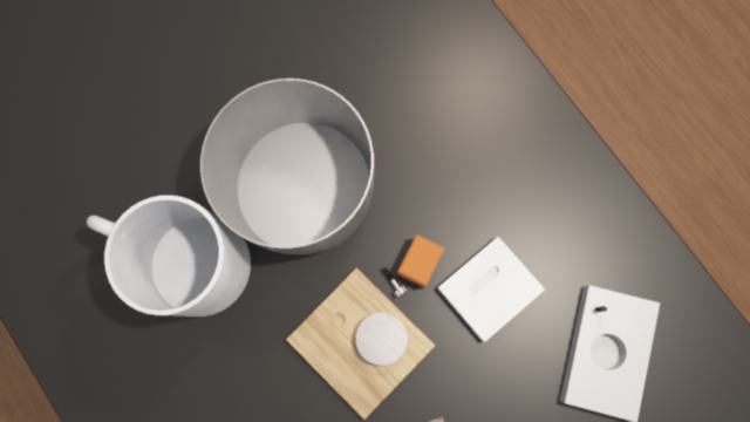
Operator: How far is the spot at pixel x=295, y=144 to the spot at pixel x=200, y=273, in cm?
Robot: 13.8
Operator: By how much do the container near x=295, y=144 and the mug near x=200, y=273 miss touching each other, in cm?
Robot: 0.4
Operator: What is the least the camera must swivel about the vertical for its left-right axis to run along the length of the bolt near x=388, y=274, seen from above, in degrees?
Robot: 55
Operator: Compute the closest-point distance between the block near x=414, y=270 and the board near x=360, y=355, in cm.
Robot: 2.1
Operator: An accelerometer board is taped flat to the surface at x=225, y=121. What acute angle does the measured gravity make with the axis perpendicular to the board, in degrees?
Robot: 89
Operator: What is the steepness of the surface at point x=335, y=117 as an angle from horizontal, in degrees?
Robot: 86
